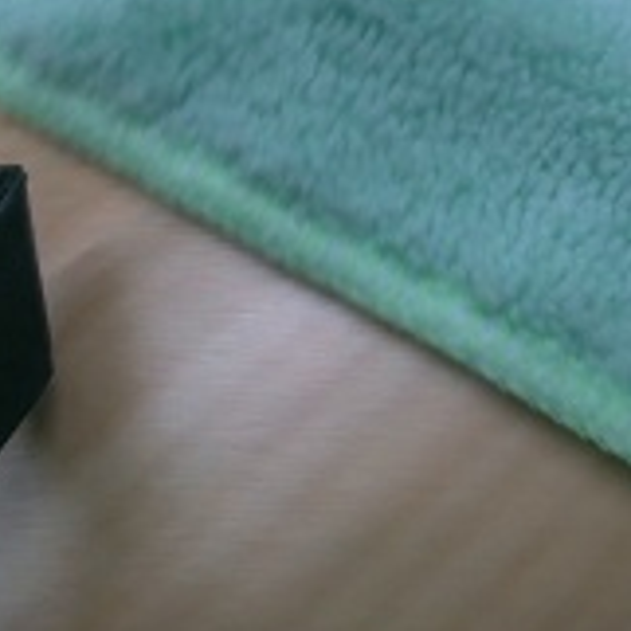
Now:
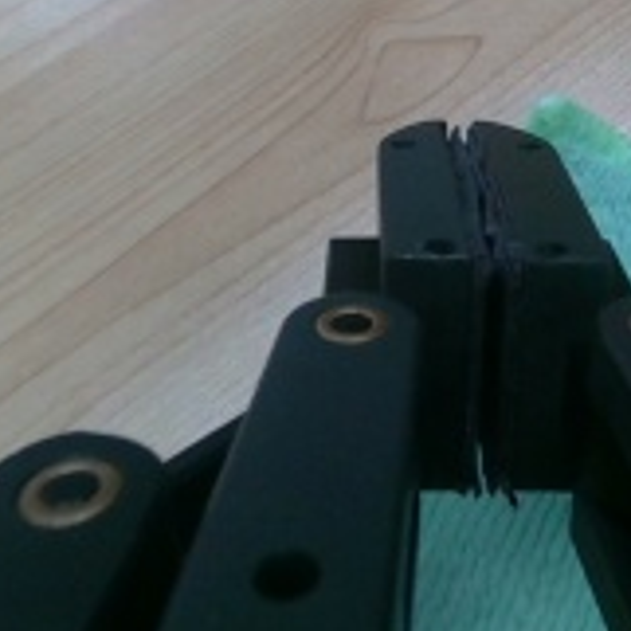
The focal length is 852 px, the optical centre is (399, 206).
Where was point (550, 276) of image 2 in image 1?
on the gripper
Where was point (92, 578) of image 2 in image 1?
on the gripper
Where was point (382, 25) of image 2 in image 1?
out of view
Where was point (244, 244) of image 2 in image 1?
out of view
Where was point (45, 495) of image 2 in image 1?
on the gripper
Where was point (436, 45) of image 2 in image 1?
out of view
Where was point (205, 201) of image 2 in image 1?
out of view
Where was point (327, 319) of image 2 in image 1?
on the gripper
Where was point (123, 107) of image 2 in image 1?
out of view
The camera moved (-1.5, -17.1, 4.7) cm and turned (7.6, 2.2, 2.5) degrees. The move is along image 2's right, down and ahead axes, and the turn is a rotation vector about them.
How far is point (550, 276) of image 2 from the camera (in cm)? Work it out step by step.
Same point in image 1: it moves with the camera, so can't triangulate
Estimated depth ≈ 8.7 cm
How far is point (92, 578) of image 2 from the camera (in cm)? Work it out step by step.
Same point in image 1: it moves with the camera, so can't triangulate
Estimated depth ≈ 5.4 cm
